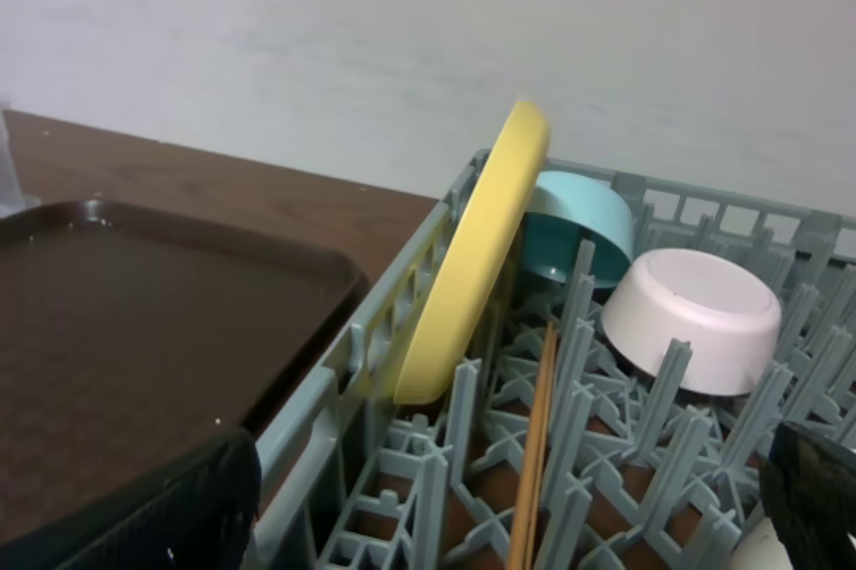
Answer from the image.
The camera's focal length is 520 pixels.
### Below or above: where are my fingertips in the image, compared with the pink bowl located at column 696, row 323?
below

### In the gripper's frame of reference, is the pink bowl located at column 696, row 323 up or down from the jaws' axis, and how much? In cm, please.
down 7.6 cm

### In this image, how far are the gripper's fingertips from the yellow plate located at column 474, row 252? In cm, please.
about 14.1 cm

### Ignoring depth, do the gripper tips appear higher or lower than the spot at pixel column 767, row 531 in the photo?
higher

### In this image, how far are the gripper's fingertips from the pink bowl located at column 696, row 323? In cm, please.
about 23.7 cm

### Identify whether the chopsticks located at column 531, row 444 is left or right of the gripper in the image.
right

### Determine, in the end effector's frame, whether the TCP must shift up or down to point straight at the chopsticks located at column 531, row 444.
down

